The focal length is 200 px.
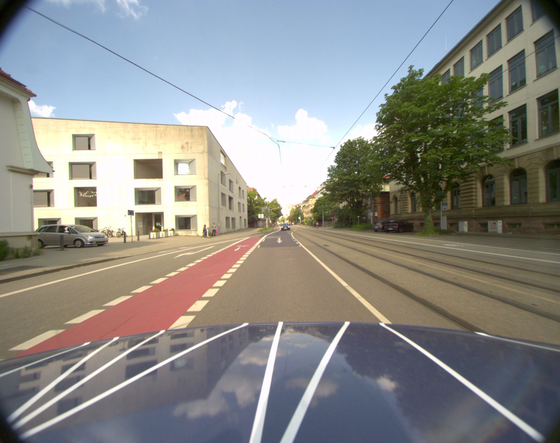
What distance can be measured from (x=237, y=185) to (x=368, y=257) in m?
35.7

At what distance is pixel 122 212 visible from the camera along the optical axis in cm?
2413

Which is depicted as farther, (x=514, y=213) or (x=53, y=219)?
(x=53, y=219)

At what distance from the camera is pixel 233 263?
324 inches

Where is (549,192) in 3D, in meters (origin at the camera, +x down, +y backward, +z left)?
(-2.34, -14.85, -20.25)

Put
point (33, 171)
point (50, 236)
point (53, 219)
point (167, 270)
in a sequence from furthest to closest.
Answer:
point (53, 219)
point (50, 236)
point (33, 171)
point (167, 270)

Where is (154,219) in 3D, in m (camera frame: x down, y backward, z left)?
(-0.52, -25.91, 16.70)

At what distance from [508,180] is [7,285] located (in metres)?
30.5

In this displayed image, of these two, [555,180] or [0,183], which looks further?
[555,180]

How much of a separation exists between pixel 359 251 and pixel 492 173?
17889 millimetres

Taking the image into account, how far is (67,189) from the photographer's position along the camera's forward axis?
2405 centimetres

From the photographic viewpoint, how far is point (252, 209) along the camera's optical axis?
191 ft

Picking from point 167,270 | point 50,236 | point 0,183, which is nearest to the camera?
point 167,270

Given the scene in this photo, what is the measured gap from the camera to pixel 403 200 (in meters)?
30.2

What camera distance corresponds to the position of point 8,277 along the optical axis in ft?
22.3

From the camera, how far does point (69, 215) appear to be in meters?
24.1

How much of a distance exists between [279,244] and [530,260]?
40.0 feet

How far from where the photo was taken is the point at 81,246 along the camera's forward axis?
12.9 meters

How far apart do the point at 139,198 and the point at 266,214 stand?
25.7 m

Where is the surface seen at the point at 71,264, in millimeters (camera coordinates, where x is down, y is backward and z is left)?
(1808, -8749, 9323)

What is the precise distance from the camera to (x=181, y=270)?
7.45 metres

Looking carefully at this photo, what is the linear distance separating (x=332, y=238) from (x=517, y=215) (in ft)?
47.9

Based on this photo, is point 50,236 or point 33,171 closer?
point 33,171
